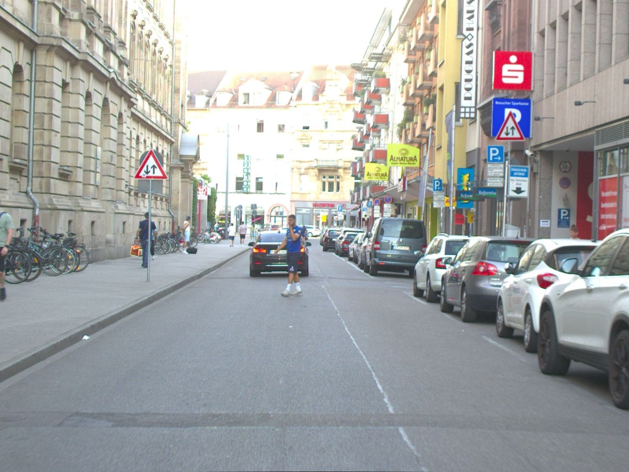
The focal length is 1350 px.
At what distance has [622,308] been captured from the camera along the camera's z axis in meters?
12.2

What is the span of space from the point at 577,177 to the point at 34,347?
28.7 meters

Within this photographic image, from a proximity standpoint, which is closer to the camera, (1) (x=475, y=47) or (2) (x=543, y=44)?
(2) (x=543, y=44)

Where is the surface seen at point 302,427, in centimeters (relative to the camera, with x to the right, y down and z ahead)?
(-9, 147, 1042)

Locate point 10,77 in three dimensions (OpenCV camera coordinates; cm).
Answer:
(-796, -411, 3519)

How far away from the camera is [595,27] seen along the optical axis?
35249mm

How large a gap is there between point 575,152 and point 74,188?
15370 mm

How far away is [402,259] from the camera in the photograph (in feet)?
147

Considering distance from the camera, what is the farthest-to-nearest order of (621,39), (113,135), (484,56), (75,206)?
(484,56) → (113,135) → (75,206) → (621,39)

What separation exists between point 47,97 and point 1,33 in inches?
218

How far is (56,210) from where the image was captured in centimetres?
3913

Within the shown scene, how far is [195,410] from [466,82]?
4849 cm

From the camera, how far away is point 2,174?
114ft

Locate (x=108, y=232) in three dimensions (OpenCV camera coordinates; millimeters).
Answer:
(-7000, -115, 45768)

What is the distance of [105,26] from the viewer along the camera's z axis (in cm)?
4610

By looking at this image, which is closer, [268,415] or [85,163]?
[268,415]

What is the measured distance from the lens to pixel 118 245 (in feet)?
166

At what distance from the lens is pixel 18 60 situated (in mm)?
36178

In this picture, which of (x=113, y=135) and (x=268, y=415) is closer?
(x=268, y=415)

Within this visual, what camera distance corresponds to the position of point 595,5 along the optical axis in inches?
1389

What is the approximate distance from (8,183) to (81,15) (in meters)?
9.30

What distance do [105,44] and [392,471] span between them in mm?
39185

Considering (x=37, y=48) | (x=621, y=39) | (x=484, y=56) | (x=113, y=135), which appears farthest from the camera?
(x=484, y=56)
